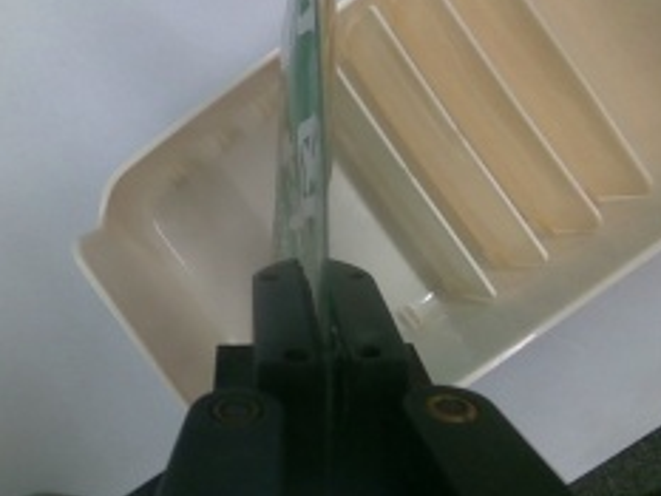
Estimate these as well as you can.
**Question:** Using depth, how far is the spot at pixel (117,140) from the spot at pixel (492,293)?
1) 4.6 inches
2) 7.5 inches
**Answer:** 2

**Question:** Is it the case that the spot at pixel (129,267) is closer to the camera than the spot at pixel (117,140)?
1) No
2) Yes
**Answer:** 2

**Question:** How far is the spot at pixel (1,4) from where the picture was taken?
1) 17.4 inches
2) 7.4 inches
3) 4.9 inches
4) 11.4 inches
**Answer:** 4

